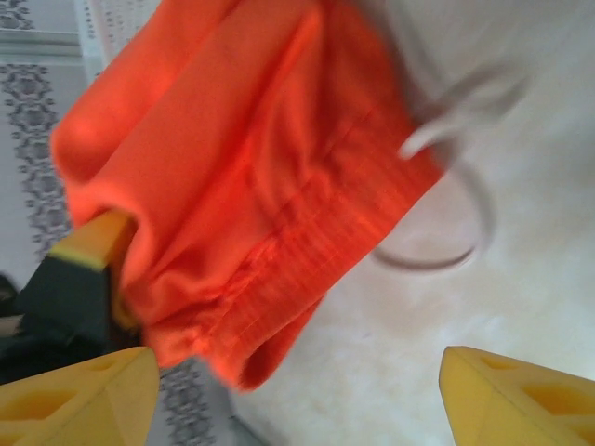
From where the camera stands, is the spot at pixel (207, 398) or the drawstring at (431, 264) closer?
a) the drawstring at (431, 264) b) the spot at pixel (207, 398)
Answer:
a
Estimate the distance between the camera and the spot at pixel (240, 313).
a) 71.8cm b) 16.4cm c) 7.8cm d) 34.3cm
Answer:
b
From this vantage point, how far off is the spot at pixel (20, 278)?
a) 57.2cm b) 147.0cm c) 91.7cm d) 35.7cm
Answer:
a
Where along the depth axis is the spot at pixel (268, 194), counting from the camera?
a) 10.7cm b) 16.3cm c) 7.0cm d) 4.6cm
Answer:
b
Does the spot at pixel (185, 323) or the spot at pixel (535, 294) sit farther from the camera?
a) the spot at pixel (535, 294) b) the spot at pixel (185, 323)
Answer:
b
